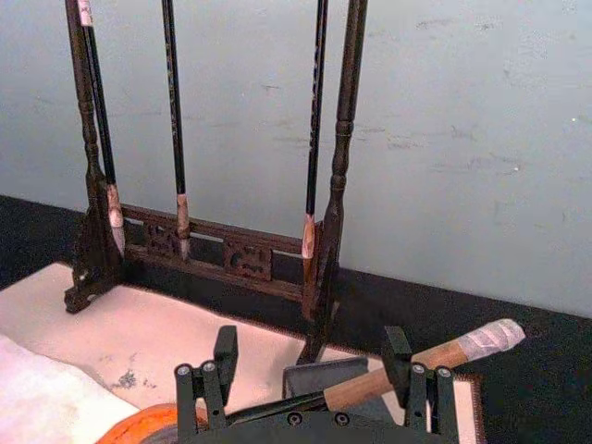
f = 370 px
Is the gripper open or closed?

The gripper is open, with a gap between its two fingers.

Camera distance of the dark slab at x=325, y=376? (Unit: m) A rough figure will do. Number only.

0.25

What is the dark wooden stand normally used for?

It is normally used for hanging up brushes.

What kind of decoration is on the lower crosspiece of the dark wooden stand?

Carved cut-out designs

